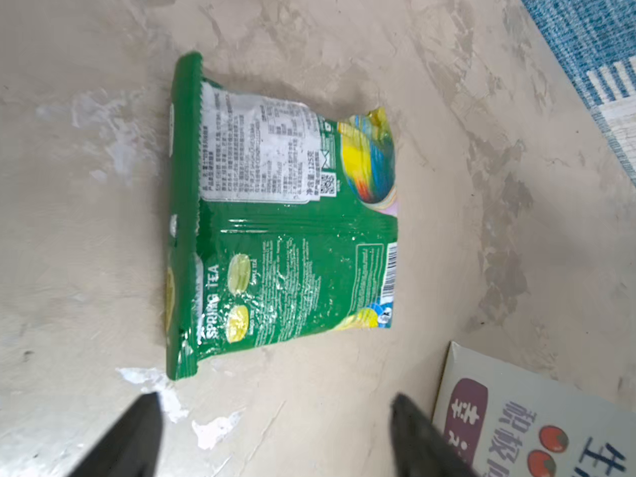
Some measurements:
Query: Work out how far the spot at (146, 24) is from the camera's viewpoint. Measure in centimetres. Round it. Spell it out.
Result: fifteen centimetres
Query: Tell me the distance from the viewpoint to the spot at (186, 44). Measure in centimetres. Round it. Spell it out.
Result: seventeen centimetres
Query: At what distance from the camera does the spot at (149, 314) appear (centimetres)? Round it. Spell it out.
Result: sixteen centimetres
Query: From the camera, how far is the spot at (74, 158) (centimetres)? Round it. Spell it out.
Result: fourteen centimetres
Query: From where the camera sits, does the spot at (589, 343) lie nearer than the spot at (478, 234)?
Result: nope
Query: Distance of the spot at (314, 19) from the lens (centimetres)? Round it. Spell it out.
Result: twenty-two centimetres
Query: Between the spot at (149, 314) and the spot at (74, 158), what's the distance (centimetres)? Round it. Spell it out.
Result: eight centimetres
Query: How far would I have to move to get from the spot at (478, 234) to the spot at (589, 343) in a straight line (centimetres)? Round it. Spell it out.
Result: twenty-eight centimetres
